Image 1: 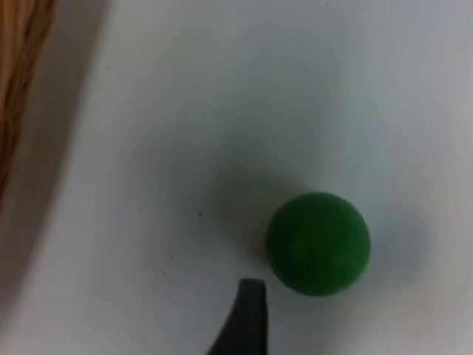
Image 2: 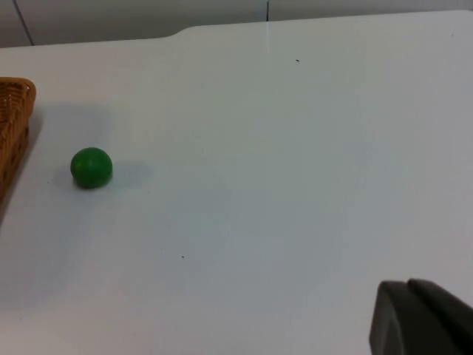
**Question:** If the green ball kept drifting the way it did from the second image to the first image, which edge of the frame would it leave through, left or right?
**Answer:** Right

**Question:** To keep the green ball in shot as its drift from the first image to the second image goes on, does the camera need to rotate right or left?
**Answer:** Left

